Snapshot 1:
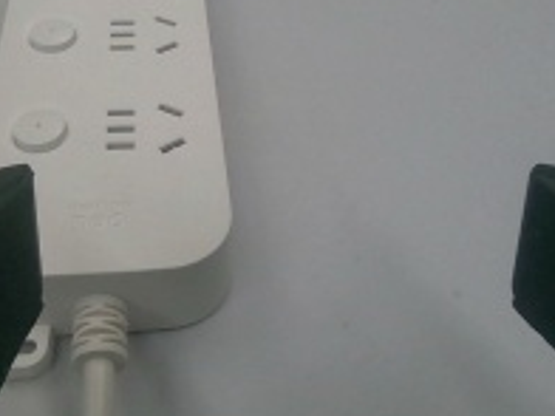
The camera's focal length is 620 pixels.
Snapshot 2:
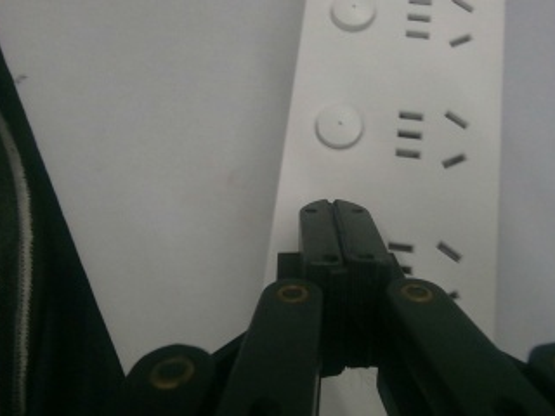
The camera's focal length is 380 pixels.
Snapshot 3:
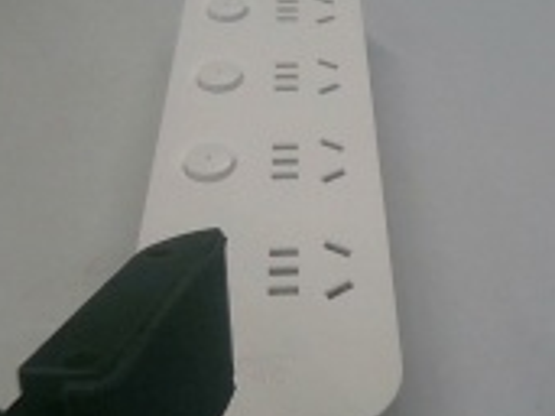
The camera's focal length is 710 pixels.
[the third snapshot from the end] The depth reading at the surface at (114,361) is 5.6 inches.
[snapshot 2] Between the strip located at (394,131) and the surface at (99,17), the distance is 5.5 inches.
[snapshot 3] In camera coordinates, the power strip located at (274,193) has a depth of 8.1 inches.
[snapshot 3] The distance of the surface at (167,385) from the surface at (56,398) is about 0.5 inches.
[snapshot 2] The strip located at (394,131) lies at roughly 4.6 inches from the camera.
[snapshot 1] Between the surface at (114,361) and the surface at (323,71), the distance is 5.7 inches.
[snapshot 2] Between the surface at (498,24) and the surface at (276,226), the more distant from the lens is the surface at (498,24).
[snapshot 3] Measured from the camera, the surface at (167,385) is 3.1 inches away.
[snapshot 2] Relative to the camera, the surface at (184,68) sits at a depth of 6.4 inches.
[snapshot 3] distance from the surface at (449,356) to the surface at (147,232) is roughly 3.6 inches
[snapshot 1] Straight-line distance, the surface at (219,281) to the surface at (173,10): 3.8 inches.
